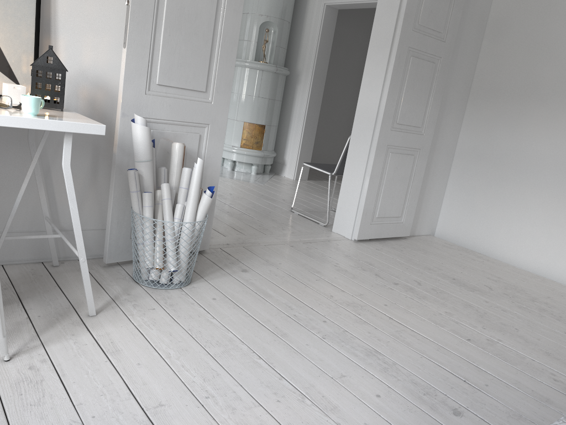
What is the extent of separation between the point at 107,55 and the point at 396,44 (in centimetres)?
204

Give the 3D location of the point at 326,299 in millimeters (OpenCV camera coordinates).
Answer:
(228, 467, 2581)

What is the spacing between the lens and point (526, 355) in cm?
232

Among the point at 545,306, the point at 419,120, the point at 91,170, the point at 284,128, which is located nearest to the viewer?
the point at 91,170

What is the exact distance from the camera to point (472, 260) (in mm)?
3862

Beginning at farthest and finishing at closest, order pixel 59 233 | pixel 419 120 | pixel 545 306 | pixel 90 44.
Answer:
pixel 419 120
pixel 545 306
pixel 90 44
pixel 59 233

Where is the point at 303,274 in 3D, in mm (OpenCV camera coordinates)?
(119, 377, 2889)

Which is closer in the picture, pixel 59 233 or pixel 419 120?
pixel 59 233

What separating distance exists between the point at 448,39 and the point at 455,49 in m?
0.23

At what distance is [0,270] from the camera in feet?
7.41

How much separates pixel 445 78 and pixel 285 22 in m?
2.60

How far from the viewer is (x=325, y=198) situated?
17.6ft

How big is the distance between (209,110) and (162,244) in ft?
2.63

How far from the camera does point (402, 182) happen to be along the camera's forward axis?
3.94 m

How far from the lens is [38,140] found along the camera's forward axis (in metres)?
2.28

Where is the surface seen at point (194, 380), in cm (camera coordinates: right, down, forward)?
(-30, 58, 168)

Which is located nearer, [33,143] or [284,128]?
[33,143]

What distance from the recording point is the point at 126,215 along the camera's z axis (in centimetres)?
249

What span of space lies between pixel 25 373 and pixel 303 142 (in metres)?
4.96

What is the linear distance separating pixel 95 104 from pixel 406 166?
2.44m

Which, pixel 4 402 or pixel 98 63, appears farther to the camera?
pixel 98 63

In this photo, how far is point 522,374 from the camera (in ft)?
7.00

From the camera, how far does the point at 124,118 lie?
234 cm
